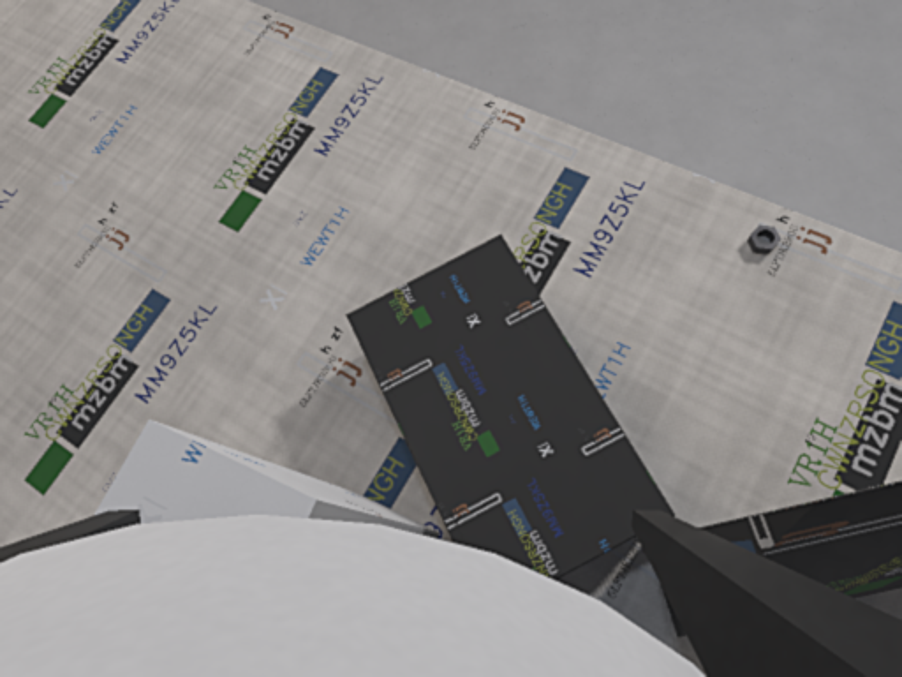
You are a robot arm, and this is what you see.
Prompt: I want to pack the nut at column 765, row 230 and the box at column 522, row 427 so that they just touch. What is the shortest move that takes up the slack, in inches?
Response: 4.5

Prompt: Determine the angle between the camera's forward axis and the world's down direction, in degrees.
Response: 21

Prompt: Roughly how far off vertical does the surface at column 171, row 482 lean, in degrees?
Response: 90

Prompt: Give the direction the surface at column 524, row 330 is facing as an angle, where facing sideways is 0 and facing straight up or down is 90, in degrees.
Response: 90

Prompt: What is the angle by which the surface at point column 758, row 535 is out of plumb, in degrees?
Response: 0

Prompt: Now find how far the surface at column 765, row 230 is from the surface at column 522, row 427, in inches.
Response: 6.7

